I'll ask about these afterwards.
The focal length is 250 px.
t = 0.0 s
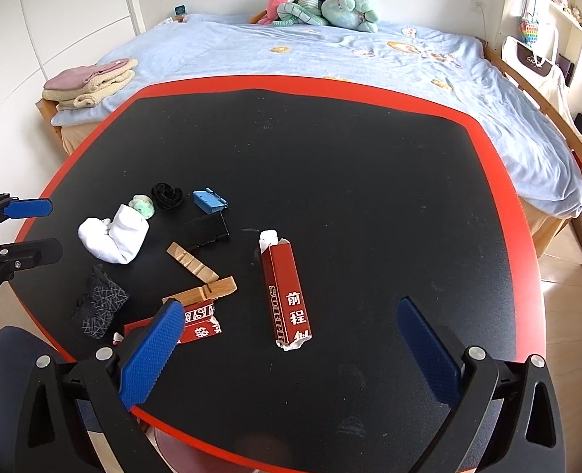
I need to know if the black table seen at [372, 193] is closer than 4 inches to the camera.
No
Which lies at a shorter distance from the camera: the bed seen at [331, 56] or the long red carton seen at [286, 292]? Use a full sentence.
When the bed seen at [331, 56] and the long red carton seen at [286, 292] are compared by distance to the camera, the closer is the long red carton.
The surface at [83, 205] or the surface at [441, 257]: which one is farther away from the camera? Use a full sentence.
Checking the surface at [83, 205] against the surface at [441, 257], the farther from the camera turns out to be the surface at [83, 205].
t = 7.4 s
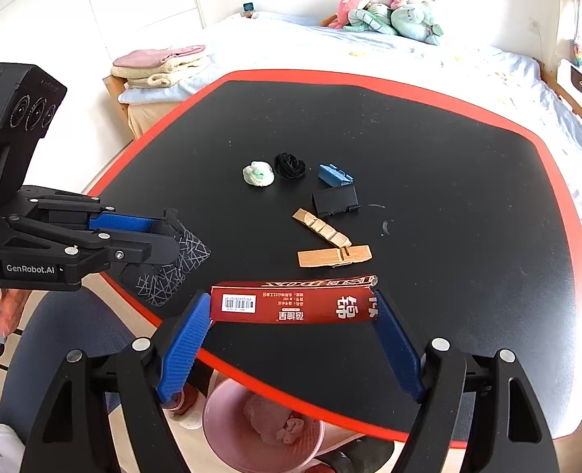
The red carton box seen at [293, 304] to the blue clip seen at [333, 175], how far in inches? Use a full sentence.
The vector from the red carton box seen at [293, 304] to the blue clip seen at [333, 175] has a length of 6.6 inches.
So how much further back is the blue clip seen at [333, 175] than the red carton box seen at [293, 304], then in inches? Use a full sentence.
The camera's distance to the blue clip seen at [333, 175] is greater than its distance to the red carton box seen at [293, 304] by 5.3 inches.
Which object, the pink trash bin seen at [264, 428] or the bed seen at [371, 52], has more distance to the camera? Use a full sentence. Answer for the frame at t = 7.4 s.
Comparing how far the pink trash bin seen at [264, 428] and the bed seen at [371, 52] are from the camera, the farther is the bed.
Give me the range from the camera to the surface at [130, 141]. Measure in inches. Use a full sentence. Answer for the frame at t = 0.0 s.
The surface at [130, 141] has a depth from the camera of 12.7 inches.
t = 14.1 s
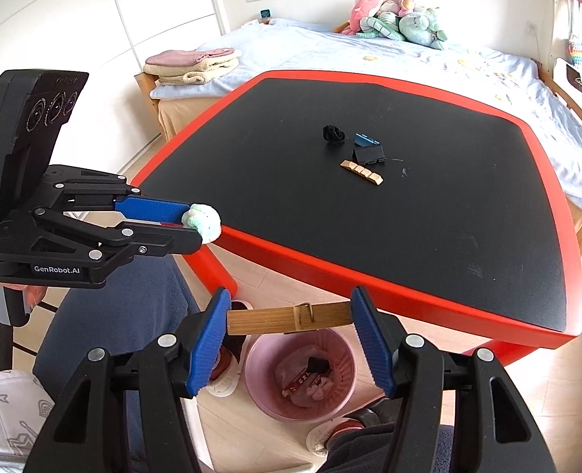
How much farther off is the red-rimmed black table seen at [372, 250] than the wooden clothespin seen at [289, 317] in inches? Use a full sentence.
The front-to-back separation from the wooden clothespin seen at [289, 317] back to the red-rimmed black table seen at [372, 250] is 5.1 inches.
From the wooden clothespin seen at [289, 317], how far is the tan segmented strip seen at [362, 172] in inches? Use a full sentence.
The real-world distance between the wooden clothespin seen at [289, 317] and the tan segmented strip seen at [362, 172] is approximately 9.4 inches.
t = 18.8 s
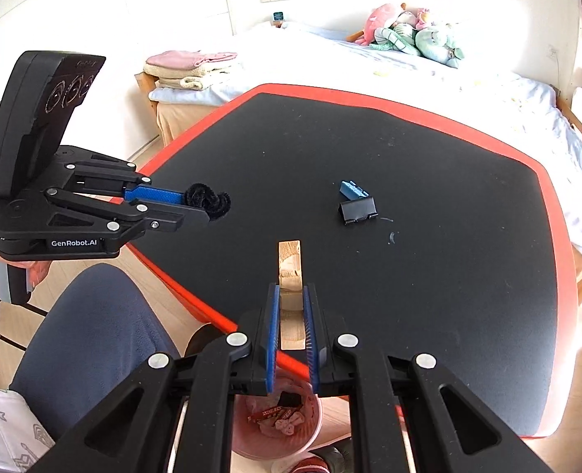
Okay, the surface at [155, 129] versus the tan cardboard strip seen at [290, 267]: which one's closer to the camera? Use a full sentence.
Between the tan cardboard strip seen at [290, 267] and the surface at [155, 129], the nearer to the camera turns out to be the tan cardboard strip seen at [290, 267].
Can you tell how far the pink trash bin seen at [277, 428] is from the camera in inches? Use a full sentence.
In this image, the depth of the pink trash bin seen at [277, 428] is roughly 18.9 inches.
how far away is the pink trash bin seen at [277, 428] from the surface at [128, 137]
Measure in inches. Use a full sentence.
Taking depth into account, the surface at [128, 137] and the pink trash bin seen at [277, 428] are 64.8 inches apart.
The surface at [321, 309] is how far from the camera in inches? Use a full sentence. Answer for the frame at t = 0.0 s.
The surface at [321, 309] appears at a camera distance of 7.3 inches.
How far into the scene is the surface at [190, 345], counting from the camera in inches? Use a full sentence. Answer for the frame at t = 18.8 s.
Along the camera's viewing axis, the surface at [190, 345] is 25.2 inches out.
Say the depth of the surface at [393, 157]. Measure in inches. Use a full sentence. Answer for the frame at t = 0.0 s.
The surface at [393, 157] lies at roughly 10.7 inches from the camera.
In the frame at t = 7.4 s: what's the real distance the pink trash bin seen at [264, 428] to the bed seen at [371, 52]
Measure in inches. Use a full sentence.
Measured in 3D, the distance from the pink trash bin seen at [264, 428] to the bed seen at [371, 52] is 46.7 inches.
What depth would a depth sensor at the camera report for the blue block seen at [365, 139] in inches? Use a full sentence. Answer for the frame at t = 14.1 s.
The image puts the blue block seen at [365, 139] at a depth of 13.0 inches.
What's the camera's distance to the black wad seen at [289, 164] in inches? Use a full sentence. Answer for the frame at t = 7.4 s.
The black wad seen at [289, 164] is at a depth of 10.0 inches.
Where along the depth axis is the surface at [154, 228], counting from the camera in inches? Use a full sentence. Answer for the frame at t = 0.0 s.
In camera coordinates, the surface at [154, 228] has a depth of 9.1 inches.
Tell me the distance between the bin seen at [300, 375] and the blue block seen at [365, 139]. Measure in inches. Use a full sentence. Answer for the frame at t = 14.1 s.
From the bin seen at [300, 375] to the blue block seen at [365, 139] it is 21.4 inches.
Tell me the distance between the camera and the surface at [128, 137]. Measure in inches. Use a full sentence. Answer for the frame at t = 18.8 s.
The estimated depth of the surface at [128, 137] from the camera is 49.5 inches.
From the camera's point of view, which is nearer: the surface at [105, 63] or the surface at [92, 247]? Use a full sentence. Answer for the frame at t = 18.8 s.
Of the surface at [105, 63] and the surface at [92, 247], the shallower in depth is the surface at [92, 247].
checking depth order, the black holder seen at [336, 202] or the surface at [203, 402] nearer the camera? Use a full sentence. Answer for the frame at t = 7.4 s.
Comparing the black holder seen at [336, 202] with the surface at [203, 402], the nearer to the camera is the black holder seen at [336, 202].
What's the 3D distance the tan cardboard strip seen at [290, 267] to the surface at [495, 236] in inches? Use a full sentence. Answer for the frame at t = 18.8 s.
Measured in 3D, the distance from the tan cardboard strip seen at [290, 267] to the surface at [495, 236] is 11.0 inches.
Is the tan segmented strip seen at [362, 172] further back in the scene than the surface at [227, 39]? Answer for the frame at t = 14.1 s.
No
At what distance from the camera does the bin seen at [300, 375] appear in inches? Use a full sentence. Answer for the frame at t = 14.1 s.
Looking through the camera, the bin seen at [300, 375] is about 22.3 inches away.
